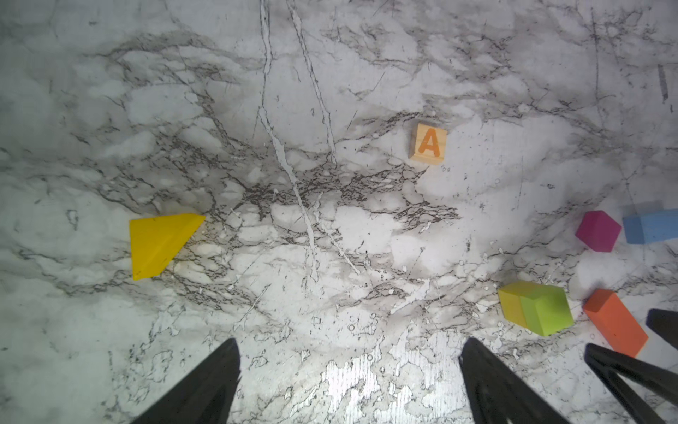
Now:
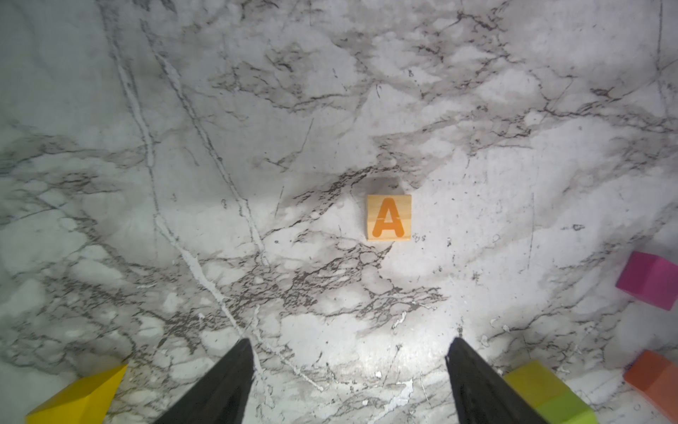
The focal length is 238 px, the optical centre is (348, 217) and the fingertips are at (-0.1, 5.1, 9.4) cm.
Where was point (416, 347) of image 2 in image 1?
[435, 251]
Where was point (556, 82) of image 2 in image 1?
[538, 90]
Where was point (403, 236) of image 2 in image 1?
[438, 157]
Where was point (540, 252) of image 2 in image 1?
[525, 198]
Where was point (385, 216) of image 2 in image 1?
[428, 139]
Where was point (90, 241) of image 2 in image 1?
[204, 114]
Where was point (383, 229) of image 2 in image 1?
[426, 149]
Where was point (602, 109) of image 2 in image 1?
[565, 113]
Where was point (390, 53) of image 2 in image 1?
[438, 46]
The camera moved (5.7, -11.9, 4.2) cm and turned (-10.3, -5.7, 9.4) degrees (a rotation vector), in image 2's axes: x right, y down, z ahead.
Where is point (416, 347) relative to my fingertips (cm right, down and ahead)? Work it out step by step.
Match in image 1: (435, 251)
Lens distortion: small
Without the rotation = (435, 251) rotated by (10.3, 5.7, -9.4) degrees = (464, 191)
Disparity in y = 191 − 347 = -156 px
Pixels from centre = 191 − 217 = -26 px
Depth = (focal length × move down − pixels from centre × move ahead) ÷ disparity = (238 × (-11.9) − (-26) × 4.2) ÷ (-156) = (-2832.2 − (-109.2)) ÷ (-156) = -2723 ÷ (-156) = 17.5 cm
Right of the camera ≈ 4.9 cm
Down from the camera ≈ 9.0 cm
From the fingertips = (right, down, depth) − fingertips = (4.9, 9.0, 17.5) − (-0.1, 5.1, 9.4) = (5.0, 3.9, 8.1) cm
If I closed now, would that point be between the fingertips? no
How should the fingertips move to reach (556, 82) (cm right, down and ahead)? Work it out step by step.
Match in image 1: (538, 90)
Lens distortion: small
Without the rotation = (538, 90) rotated by (10.3, 5.7, -9.4) degrees = (579, -29)
Disparity in y = -29 − 82 = -111 px
Pixels from centre = -29 − 217 = -246 px
Depth = (focal length × move down − pixels from centre × move ahead) ÷ disparity = (238 × (-11.9) − (-246) × 4.2) ÷ (-111) = (-2832.2 − (-1033.2)) ÷ (-111) = -1799 ÷ (-111) = 16.2 cm
Right of the camera ≈ 14.2 cm
Down from the camera ≈ -8.7 cm
From the fingertips = (right, down, depth) − fingertips = (14.2, -8.7, 16.2) − (-0.1, 5.1, 9.4) = (14.3, -13.8, 6.8) cm
If I closed now, would that point be between the fingertips? no
